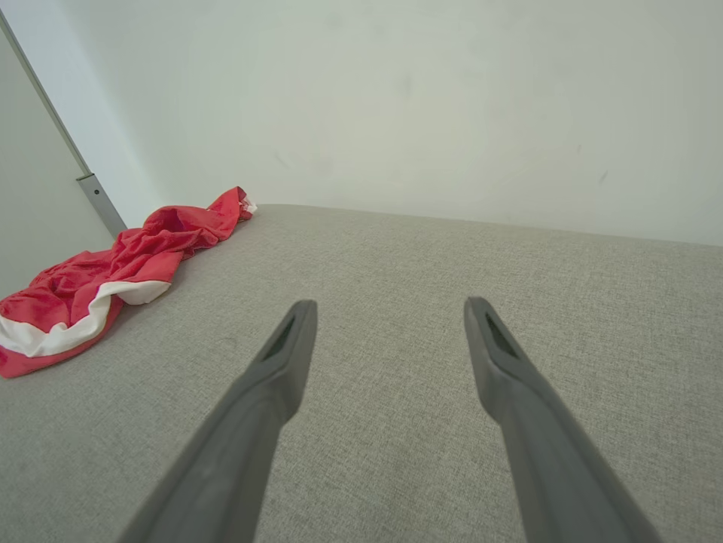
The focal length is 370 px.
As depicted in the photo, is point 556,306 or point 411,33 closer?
point 556,306

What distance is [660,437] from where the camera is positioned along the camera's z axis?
14.8cm

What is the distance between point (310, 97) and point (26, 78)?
2.414 ft

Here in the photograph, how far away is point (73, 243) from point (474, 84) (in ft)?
3.418

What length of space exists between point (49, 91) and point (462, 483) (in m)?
1.211

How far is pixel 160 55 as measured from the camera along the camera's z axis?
0.820 metres

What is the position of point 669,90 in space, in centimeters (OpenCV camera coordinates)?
(33.3, -19.8, 36.9)

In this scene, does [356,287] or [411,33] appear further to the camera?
[411,33]

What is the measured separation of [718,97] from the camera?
1.135ft

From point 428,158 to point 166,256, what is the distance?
385 millimetres

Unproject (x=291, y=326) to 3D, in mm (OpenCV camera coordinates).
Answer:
(-18, 14, 98)

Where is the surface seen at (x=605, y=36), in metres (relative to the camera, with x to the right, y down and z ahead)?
(0.265, -0.257, 0.384)

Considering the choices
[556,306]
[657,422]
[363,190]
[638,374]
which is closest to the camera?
[657,422]

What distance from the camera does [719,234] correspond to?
393mm

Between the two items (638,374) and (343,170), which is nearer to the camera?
(638,374)

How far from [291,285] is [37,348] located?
21.7 centimetres

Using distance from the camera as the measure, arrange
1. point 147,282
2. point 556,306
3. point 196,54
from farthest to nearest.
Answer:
point 196,54 > point 147,282 > point 556,306

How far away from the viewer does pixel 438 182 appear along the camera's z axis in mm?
587

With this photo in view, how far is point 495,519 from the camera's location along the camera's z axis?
14.1 cm

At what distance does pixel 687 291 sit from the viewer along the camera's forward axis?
224 mm

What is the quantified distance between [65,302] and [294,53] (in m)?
0.487

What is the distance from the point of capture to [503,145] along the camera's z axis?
19.79 inches

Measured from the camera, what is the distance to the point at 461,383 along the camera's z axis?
20.2cm
